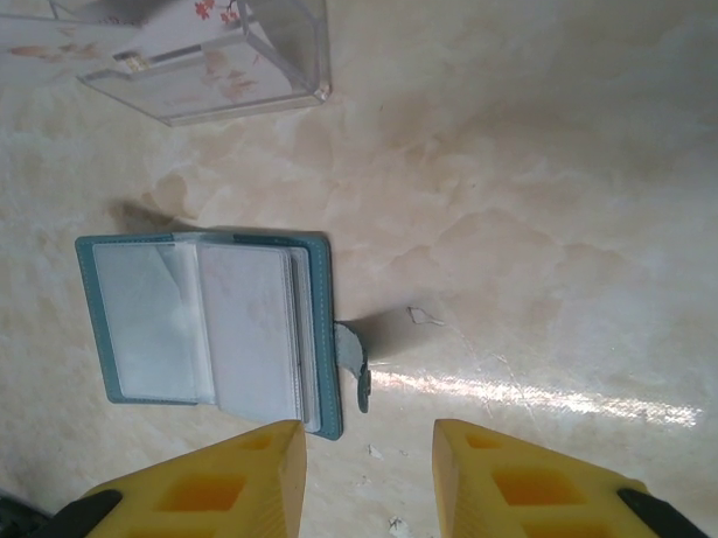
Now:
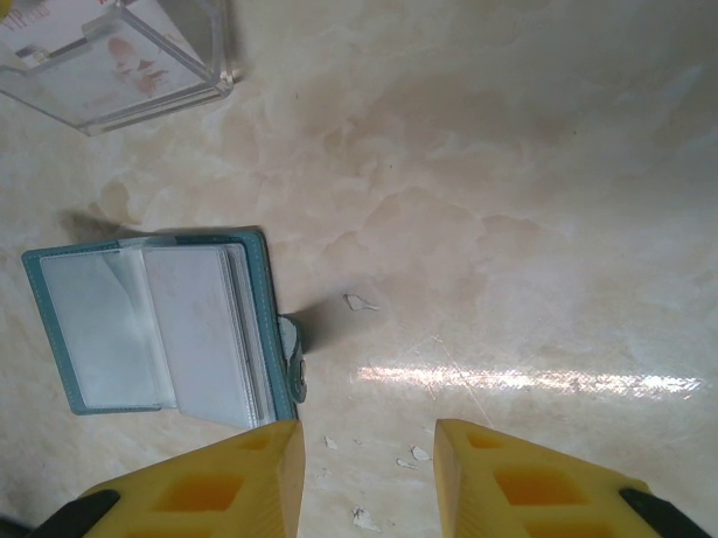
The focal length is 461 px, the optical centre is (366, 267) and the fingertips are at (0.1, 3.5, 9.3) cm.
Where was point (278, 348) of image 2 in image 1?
[332, 355]
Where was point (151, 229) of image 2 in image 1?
[207, 225]
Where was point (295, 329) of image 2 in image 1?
[357, 339]
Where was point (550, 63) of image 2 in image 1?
[655, 100]
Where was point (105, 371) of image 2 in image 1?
[146, 362]
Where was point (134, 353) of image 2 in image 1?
[178, 346]
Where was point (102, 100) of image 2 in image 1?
[183, 100]
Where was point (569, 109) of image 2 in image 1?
[669, 145]
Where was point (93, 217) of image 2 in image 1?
[146, 208]
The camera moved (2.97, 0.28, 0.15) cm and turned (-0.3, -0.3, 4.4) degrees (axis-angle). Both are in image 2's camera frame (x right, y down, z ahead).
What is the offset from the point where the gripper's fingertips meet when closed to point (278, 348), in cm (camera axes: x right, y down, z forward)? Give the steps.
Same point in image 1: (332, 355)
Lens distortion: small
Corrected for the turn = (332, 355) rotated by (0.3, 0.3, -4.4) degrees = (341, 355)
Parallax in x = 341 − 278 = 63 px
Pixels from centre = 341 − 366 = -25 px
Depth = (focal length × move right − pixels from centre × move ahead) ÷ parallax = (461 × 2.97 − (-25) × 0.15) ÷ 63 = (1369.17 − (-3.75)) ÷ 63 = 1372.92 ÷ 63 = 21.8 cm
Right of the camera = (x − centre x) × depth ÷ focal length = (278 − 366) × 21.8 ÷ 461 = -4.2 cm
Down from the camera = (y − centre y) × depth ÷ focal length = (348 − 267) × 21.8 ÷ 461 = 3.8 cm
Offset = (right, down, depth) − fingertips = (-4.2, 3.8, 21.8) − (0.1, 3.5, 9.3) = (-4.3, 0.3, 12.5) cm
If I closed now, would that point be between the fingertips? no
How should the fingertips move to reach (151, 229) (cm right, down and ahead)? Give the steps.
Same point in image 1: (207, 225)
Lens distortion: small
Corrected for the turn = (207, 225) rotated by (0.3, 0.3, -4.4) degrees = (207, 235)
Parallax in x = 207 − 151 = 56 px
Pixels from centre = 207 − 366 = -159 px
Depth = (focal length × move right − pixels from centre × move ahead) ÷ parallax = (461 × 2.97 − (-159) × 0.15) ÷ 56 = (1369.17 − (-23.85)) ÷ 56 = 1393.02 ÷ 56 = 24.9 cm
Right of the camera = (x − centre x) × depth ÷ focal length = (151 − 366) × 24.9 ÷ 461 = -11.6 cm
Down from the camera = (y − centre y) × depth ÷ focal length = (229 − 267) × 24.9 ÷ 461 = -2.1 cm
Offset = (right, down, depth) − fingertips = (-11.6, -2.1, 24.9) − (0.1, 3.5, 9.3) = (-11.7, -5.6, 15.6) cm
If I closed now, would that point be between the fingertips? no
